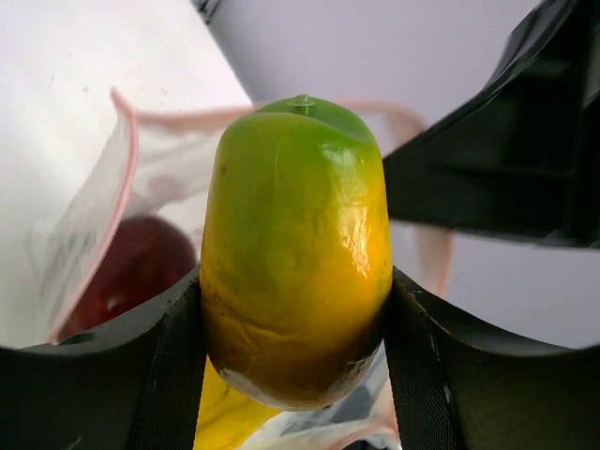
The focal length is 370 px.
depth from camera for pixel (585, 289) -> 51.4 cm.
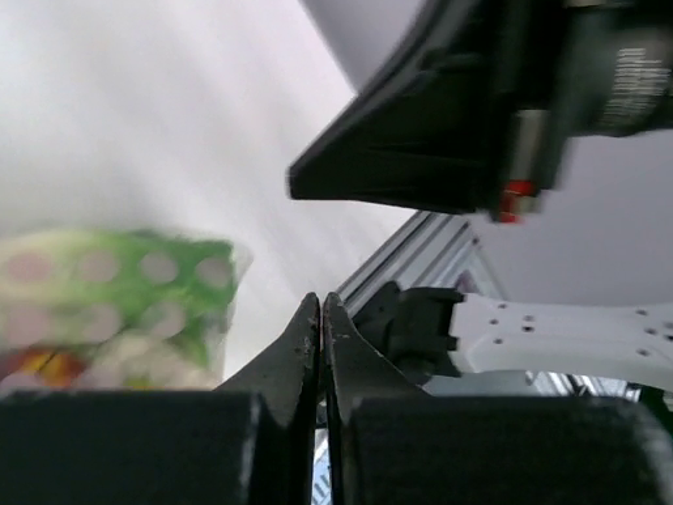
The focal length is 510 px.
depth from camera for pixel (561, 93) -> 16.4 cm.
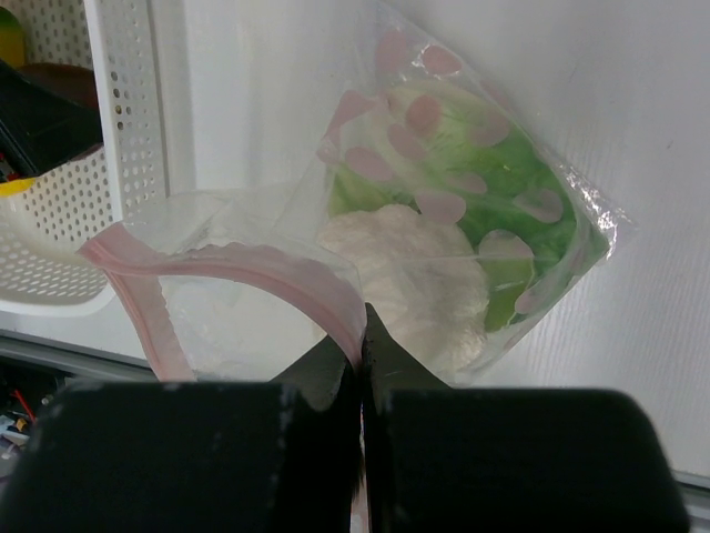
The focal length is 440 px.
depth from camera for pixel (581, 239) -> 32.4 cm.
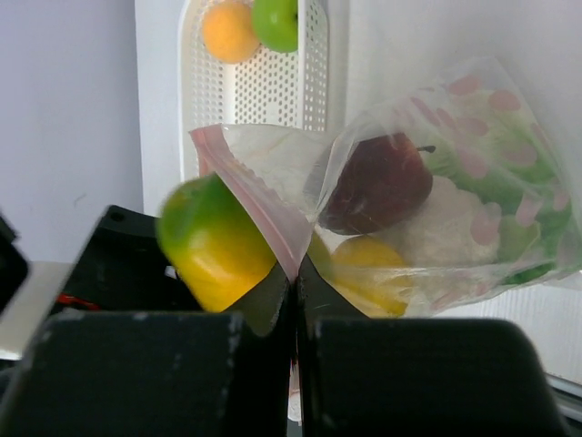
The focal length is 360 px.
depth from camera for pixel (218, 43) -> 50.7 cm.
